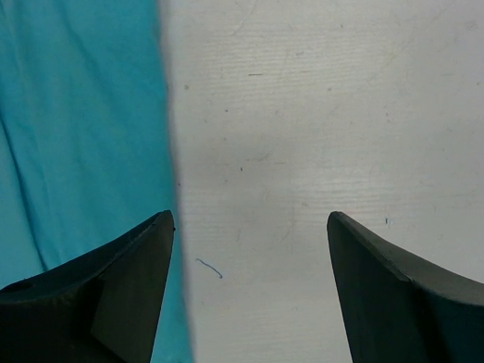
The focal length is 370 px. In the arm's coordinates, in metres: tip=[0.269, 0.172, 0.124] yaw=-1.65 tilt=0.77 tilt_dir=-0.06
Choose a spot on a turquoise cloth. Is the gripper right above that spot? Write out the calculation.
Turquoise cloth: at (62, 164)
Where the gripper would land: (254, 184)
Error right in the image ~ -0.134 m
Error up in the image ~ 0.014 m
Image right, in the arm's axes = (cos(yaw), sin(yaw)) = (cos(-1.65), sin(-1.65)) = (-0.079, -0.997)
Image up, in the arm's axes = (-sin(yaw), cos(yaw)) = (0.997, -0.079)
Move = error right * image right + error up * image up = -0.134 * (-0.079, -0.997) + 0.014 * (0.997, -0.079) = (0.025, 0.132) m
New position = tip + move = (0.269, 0.172) + (0.025, 0.132) = (0.294, 0.304) m
Distance to move = sqrt(0.025**2 + 0.132**2) = 0.134 m
Lined up (within 0.02 m)? 0.134 >= 0.02, so no
